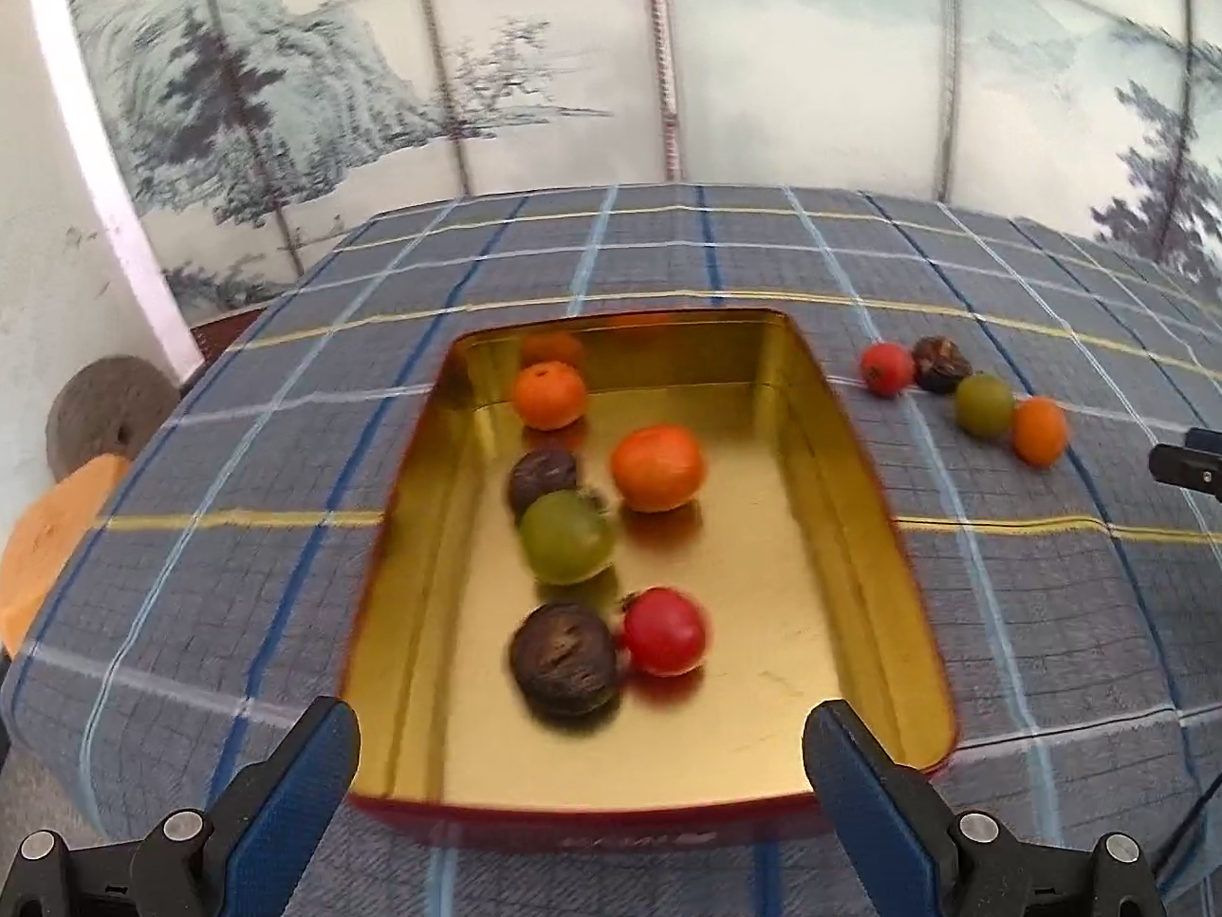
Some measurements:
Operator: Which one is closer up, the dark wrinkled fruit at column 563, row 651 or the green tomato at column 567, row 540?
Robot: The dark wrinkled fruit.
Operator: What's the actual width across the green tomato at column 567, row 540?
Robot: Around 3.4 cm.
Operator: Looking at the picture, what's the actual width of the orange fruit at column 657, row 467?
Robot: Around 3.9 cm.
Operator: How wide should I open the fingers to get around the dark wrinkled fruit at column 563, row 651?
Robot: Around 3.5 cm.
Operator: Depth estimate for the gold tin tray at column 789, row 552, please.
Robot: Around 23.2 cm.
